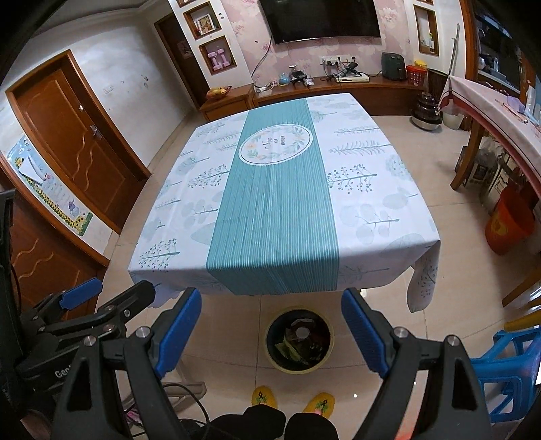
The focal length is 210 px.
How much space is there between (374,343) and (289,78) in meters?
2.303

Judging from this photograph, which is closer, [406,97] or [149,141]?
[406,97]

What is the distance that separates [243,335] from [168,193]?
0.706 meters

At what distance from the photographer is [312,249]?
312mm

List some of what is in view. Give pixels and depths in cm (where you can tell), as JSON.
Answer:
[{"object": "table", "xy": [372, 210], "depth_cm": 32.1}, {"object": "orange bucket", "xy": [507, 227]}, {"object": "blue plastic stool", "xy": [507, 369]}, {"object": "round yellow-rimmed trash bin", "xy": [299, 338], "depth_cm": 71.3}]

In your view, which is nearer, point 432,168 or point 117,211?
point 432,168

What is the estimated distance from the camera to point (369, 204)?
328 mm

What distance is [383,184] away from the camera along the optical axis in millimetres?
342

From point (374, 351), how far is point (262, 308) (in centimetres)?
91.0

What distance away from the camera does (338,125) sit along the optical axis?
1.617 feet

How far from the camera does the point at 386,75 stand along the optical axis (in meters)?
1.394

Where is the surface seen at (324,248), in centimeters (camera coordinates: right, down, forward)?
(8.1, 2.4, 30.7)

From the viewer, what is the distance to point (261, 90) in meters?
1.720

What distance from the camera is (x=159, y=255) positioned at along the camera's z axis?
1.304ft

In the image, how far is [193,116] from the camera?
9.869 feet

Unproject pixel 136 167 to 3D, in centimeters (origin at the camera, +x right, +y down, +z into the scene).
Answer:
(-160.2, -77.9, 199.6)

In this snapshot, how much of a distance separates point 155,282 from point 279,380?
66.1 cm

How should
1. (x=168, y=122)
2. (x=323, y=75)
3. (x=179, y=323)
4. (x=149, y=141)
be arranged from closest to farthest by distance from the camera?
1. (x=179, y=323)
2. (x=323, y=75)
3. (x=149, y=141)
4. (x=168, y=122)
